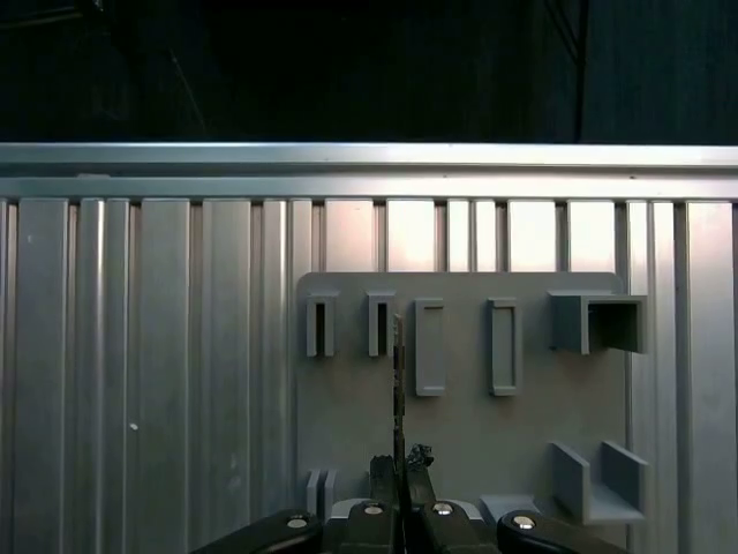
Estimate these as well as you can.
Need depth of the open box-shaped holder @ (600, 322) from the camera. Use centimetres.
29.0

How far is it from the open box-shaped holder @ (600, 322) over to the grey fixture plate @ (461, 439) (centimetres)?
11.5

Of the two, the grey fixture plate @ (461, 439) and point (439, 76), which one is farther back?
point (439, 76)

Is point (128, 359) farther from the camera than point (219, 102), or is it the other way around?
point (219, 102)

